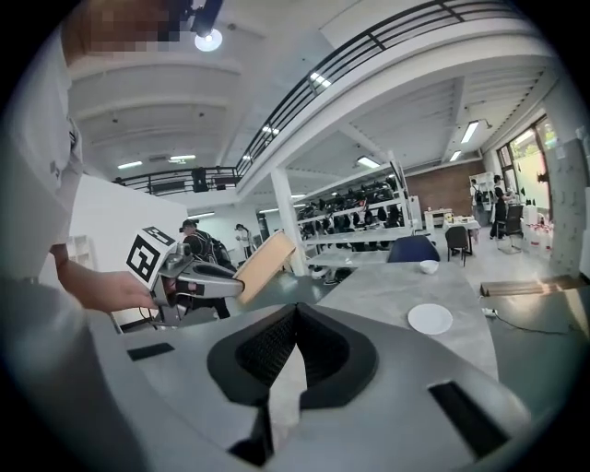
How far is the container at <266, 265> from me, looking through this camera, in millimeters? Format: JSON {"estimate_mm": 244}
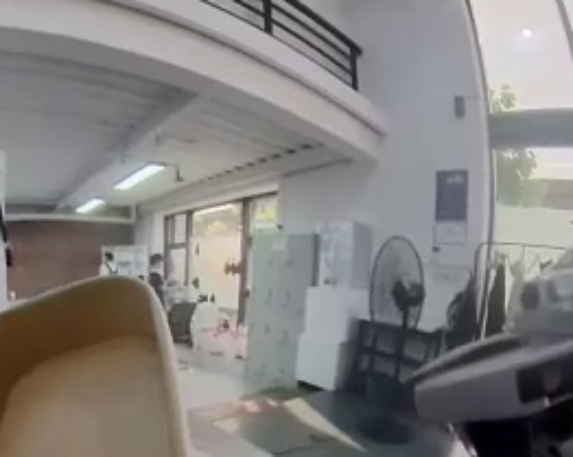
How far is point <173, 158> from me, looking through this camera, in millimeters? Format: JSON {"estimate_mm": 4519}
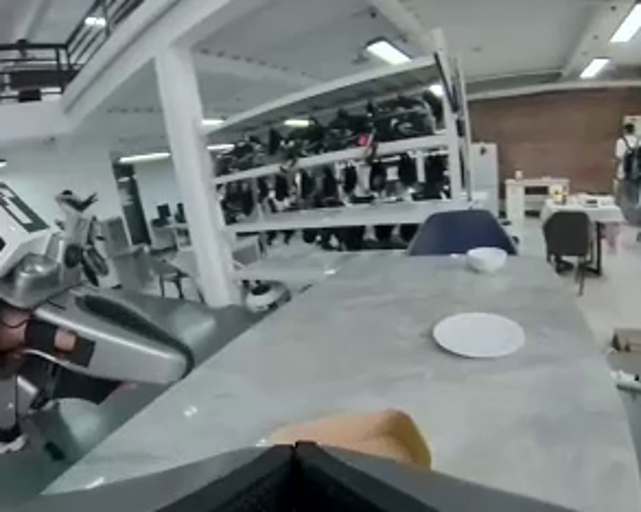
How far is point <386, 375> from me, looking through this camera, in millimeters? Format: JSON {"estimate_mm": 503}
